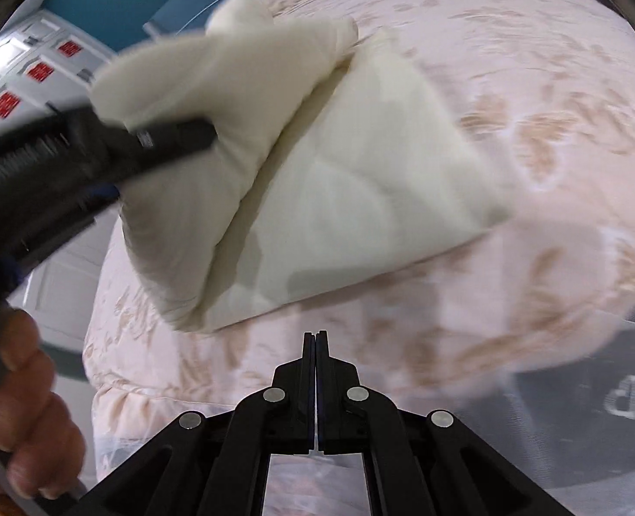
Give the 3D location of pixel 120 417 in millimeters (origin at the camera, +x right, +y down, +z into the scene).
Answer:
(-293, 229, 266)

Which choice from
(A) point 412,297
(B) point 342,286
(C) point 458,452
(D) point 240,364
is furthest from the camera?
(D) point 240,364

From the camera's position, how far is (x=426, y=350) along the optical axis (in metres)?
0.149

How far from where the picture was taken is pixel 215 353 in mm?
238

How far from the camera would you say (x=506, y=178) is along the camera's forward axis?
0.150 meters

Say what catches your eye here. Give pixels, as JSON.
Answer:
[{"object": "flat folded portion", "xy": [359, 192]}]

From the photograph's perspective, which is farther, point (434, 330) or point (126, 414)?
point (126, 414)

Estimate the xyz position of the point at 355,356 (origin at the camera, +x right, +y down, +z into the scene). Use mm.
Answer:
(26, 65, 171)

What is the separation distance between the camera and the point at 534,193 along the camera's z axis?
134 millimetres

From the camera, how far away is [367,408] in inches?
2.60

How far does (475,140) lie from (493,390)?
0.182 meters

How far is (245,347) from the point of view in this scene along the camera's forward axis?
0.220 m

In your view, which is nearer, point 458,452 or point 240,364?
point 458,452

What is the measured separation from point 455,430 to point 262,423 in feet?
0.172

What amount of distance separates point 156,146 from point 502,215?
0.630 ft

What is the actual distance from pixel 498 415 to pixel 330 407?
11.5 centimetres

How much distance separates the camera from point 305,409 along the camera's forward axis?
71 mm

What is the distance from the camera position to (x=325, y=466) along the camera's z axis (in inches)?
6.05
